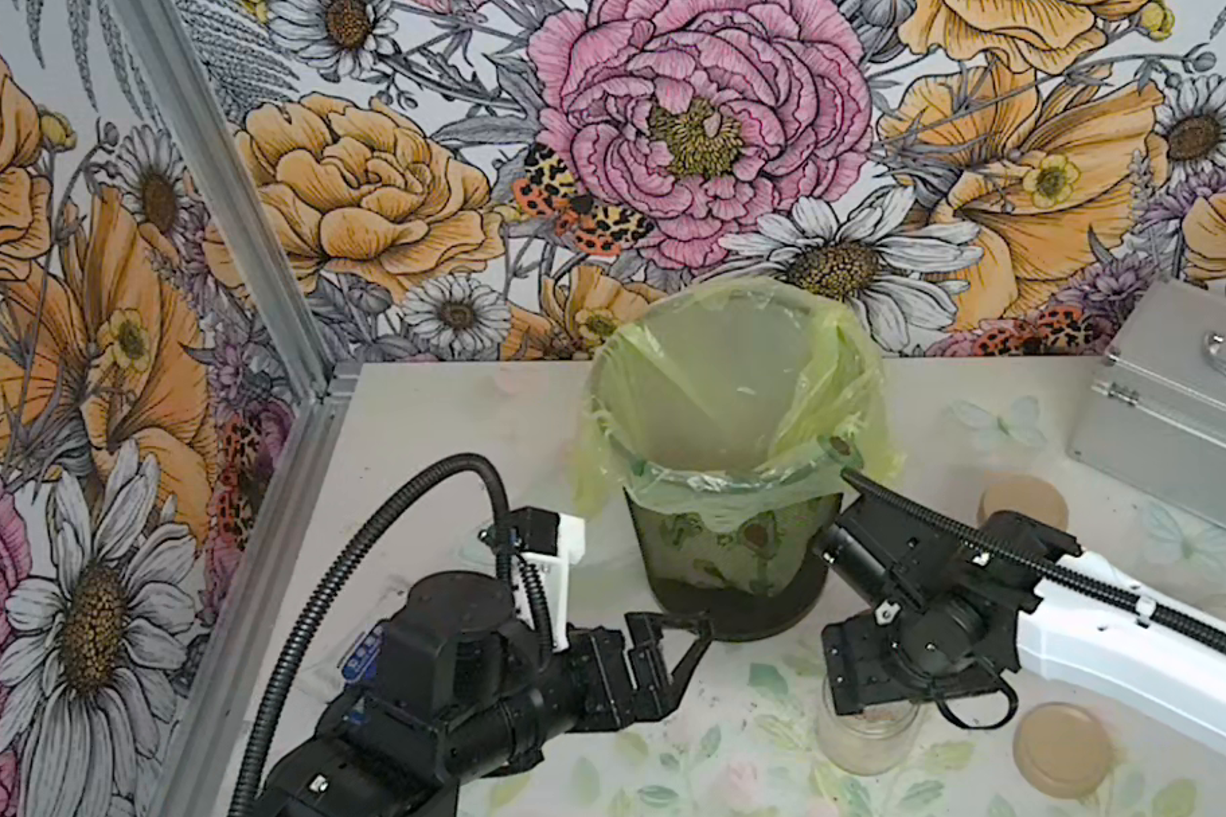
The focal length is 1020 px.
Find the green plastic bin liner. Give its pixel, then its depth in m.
(737, 405), 0.941 m
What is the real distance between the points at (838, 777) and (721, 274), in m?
0.571
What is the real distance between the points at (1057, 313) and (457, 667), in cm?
90.8
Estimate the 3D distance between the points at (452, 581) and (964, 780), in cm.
54.4
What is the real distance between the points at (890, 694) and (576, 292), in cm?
66.8
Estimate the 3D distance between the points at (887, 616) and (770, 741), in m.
0.247
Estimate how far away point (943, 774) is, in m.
0.917
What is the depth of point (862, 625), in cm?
75.0
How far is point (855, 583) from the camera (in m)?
0.671
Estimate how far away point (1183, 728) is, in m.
0.524
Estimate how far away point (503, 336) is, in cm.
124.5
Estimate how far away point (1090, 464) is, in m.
1.148
